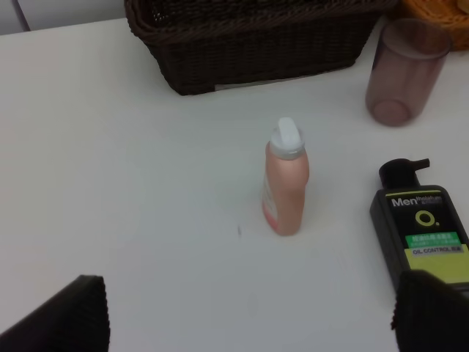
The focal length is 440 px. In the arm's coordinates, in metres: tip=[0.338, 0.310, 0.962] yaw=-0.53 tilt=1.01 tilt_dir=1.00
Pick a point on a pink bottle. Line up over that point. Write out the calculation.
Pink bottle: pixel (286, 182)
Going straight down, the gripper lands: below the picture
Offset right in the picture: about 0.047 m
Offset up in the picture: about 0.153 m
Picture right, in the arm's axes = (cos(yaw), sin(yaw)) = (cos(-0.53), sin(-0.53)) = (0.863, -0.506)
Picture up, in the arm's axes = (-sin(yaw), cos(yaw)) = (0.506, 0.863)
Move = offset right * picture right + offset up * picture up = 0.047 * (0.863, -0.506) + 0.153 * (0.506, 0.863) = (0.118, 0.108) m
Goal = tip + move = (0.338, 0.310) + (0.118, 0.108) = (0.456, 0.418) m
Distance to move = sqrt(0.118^2 + 0.108^2) = 0.160 m
Lined up to begin with (within 0.02 m)? 0.160 >= 0.02, so no
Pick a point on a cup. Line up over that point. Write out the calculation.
Cup: pixel (402, 73)
Going straight down, the gripper lands: below the picture
Offset right in the picture: about 0.170 m
Offset up in the picture: about 0.283 m
Picture right, in the arm's axes = (cos(yaw), sin(yaw)) = (cos(-0.53), sin(-0.53)) = (0.863, -0.506)
Picture up, in the arm's axes = (-sin(yaw), cos(yaw)) = (0.506, 0.863)
Move = offset right * picture right + offset up * picture up = 0.170 * (0.863, -0.506) + 0.283 * (0.506, 0.863) = (0.290, 0.158) m
Goal = tip + move = (0.338, 0.310) + (0.290, 0.158) = (0.628, 0.468) m
Distance to move = sqrt(0.290^2 + 0.158^2) = 0.330 m
Lined up to begin with (within 0.02 m)? 0.330 >= 0.02, so no
